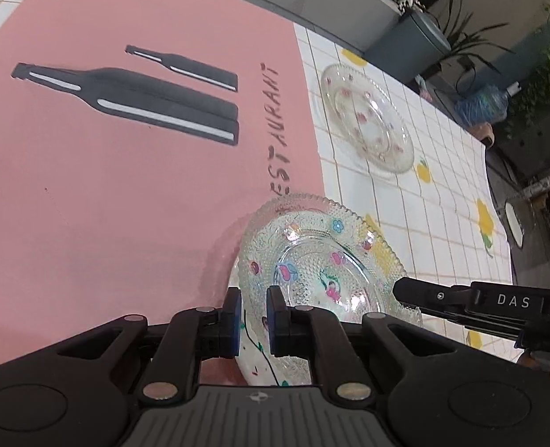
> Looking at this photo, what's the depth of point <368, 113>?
37.5 cm
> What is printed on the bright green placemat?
The placemat is pink, with grey cutlery shapes.
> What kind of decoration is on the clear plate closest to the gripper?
It has small, colourful flower-like motifs scattered over it.
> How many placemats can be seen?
There is one placemat in view.
